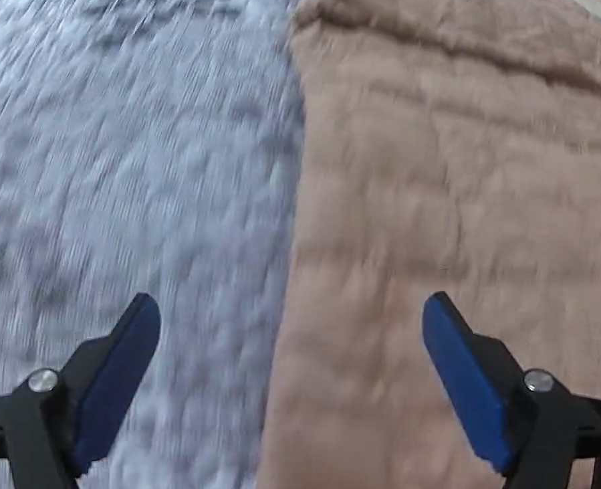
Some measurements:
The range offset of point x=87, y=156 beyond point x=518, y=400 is 5.4 inches.
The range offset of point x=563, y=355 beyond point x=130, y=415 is 1.0 inches.
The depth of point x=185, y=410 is 6.3 inches.
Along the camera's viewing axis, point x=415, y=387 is 6.4 inches out.
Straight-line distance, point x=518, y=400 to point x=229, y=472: 5.0 inches.
